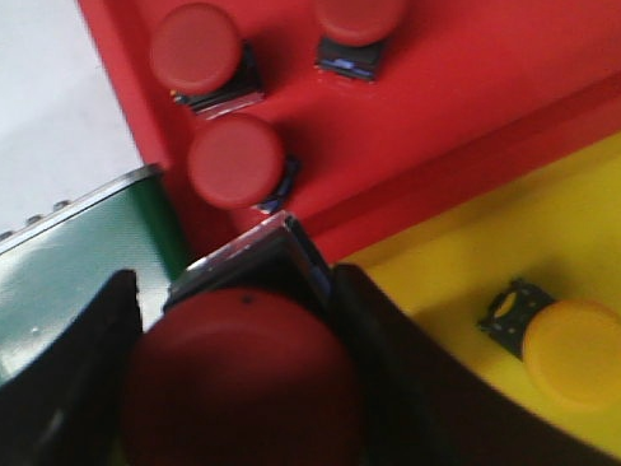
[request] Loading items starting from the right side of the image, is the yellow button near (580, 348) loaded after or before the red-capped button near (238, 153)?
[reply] Before.
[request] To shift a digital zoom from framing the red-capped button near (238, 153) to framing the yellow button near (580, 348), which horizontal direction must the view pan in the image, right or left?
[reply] Right.
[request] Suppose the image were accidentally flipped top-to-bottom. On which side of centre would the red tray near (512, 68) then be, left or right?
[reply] Right.
